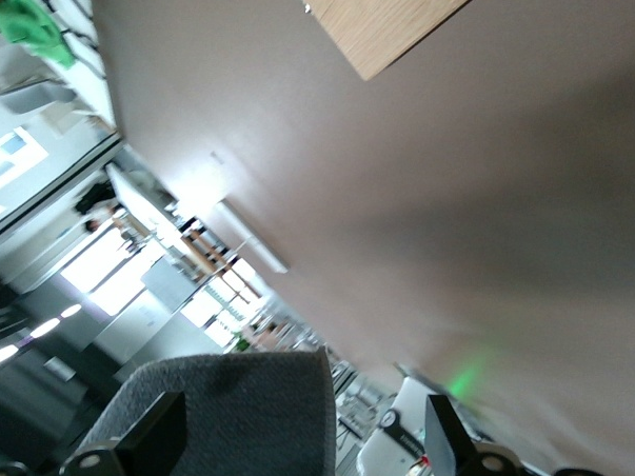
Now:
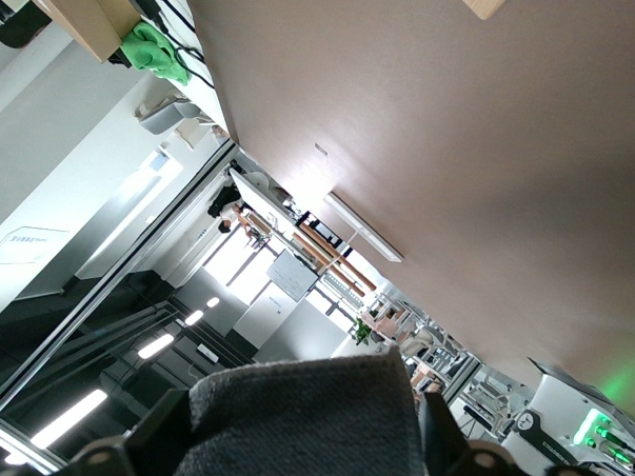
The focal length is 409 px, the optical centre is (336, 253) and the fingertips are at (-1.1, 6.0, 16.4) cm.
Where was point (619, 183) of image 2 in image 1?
[459, 217]
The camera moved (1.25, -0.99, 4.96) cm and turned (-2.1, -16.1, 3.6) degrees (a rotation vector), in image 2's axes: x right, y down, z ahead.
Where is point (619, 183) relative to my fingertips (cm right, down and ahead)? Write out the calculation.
Same point in image 1: (459, 217)
Lens distortion: small, but the point shifts too little to triangulate reliably
Estimated depth ≈ 28.1 cm
Right of the camera ≈ 19.7 cm
Down from the camera ≈ -4.9 cm
From the fingertips = (right, down, depth) - fingertips = (19.7, -4.9, 28.1) - (-1.1, 6.0, 16.4) = (20.8, -10.9, 11.7) cm
Would closing now pinch that exact spot? no
